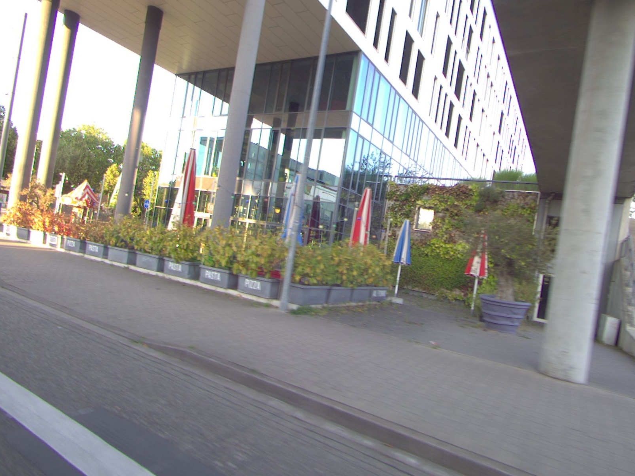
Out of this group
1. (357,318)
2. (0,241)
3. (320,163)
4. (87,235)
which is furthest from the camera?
(320,163)

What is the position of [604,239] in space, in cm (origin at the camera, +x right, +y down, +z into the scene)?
(403, 2, 525)

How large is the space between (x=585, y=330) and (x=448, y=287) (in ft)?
48.8

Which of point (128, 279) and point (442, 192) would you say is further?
point (442, 192)

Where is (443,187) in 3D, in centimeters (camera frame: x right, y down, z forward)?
(667, -258, 2047)

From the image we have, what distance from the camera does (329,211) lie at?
19294mm

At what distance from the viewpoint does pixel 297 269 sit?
8213 mm

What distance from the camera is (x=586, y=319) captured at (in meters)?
5.24

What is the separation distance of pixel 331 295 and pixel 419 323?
226 cm

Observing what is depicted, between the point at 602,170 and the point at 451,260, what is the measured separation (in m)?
14.8

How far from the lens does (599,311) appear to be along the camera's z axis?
5.33 meters

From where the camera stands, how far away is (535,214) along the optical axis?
1801 cm

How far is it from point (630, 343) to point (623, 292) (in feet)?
11.5

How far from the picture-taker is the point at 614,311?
46.2ft

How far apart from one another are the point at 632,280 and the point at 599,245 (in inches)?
398

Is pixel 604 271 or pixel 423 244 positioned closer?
pixel 604 271

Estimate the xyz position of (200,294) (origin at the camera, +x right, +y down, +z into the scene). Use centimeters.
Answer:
(-259, 121, 891)

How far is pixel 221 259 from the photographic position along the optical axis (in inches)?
361

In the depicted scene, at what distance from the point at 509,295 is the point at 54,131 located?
70.4ft

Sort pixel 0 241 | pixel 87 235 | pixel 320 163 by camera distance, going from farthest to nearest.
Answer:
1. pixel 320 163
2. pixel 0 241
3. pixel 87 235

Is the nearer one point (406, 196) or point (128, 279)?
point (128, 279)

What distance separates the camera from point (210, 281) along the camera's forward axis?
950 centimetres

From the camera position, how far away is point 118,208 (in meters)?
17.9
